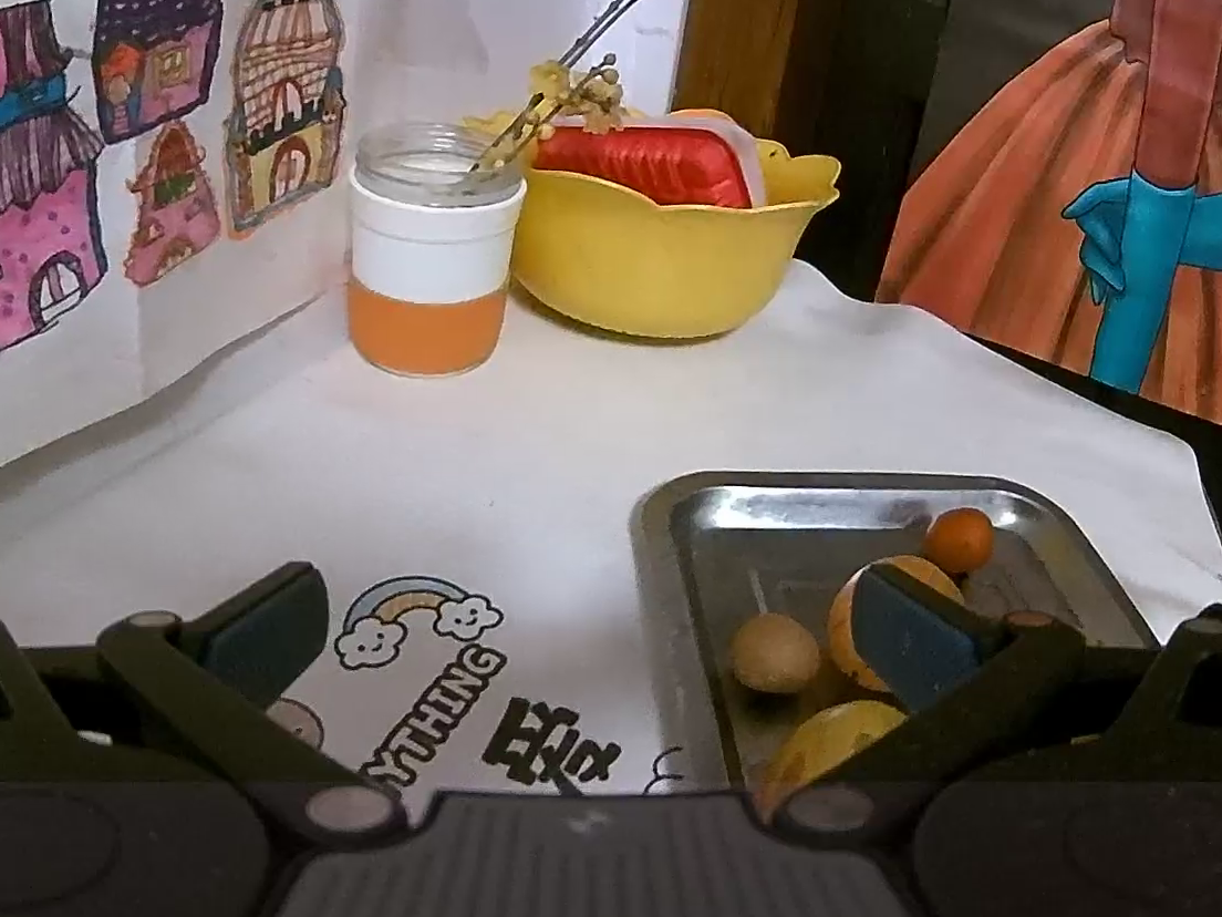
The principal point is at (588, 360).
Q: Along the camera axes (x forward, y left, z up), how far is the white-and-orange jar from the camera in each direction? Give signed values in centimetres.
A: (35.4, 7.0, 6.6)
